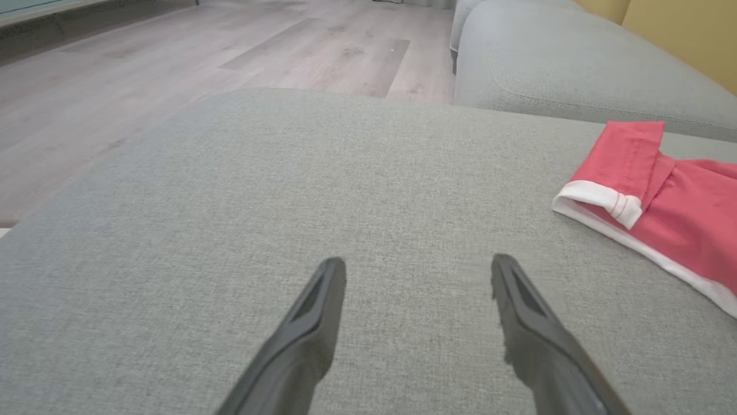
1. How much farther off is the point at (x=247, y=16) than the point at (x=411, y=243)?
About 239.0cm
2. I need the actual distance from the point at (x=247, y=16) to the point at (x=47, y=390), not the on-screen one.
About 285.9cm
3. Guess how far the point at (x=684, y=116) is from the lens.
About 59.9cm
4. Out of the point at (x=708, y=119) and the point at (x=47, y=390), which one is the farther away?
The point at (x=708, y=119)
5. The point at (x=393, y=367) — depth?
About 18.1cm
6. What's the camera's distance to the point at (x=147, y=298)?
About 21.8cm
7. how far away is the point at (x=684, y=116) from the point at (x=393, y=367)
About 72.6cm
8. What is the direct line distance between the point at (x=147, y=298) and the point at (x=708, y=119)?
About 84.0cm
